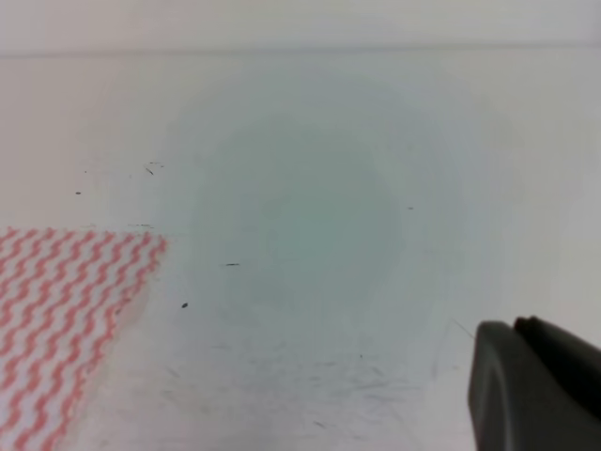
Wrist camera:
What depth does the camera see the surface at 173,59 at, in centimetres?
60.5
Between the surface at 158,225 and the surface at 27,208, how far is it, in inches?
3.9
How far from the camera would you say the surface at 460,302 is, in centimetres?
31.3
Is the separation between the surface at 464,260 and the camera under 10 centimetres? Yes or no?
no
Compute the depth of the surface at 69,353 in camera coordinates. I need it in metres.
0.295
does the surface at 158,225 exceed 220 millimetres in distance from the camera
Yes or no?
yes
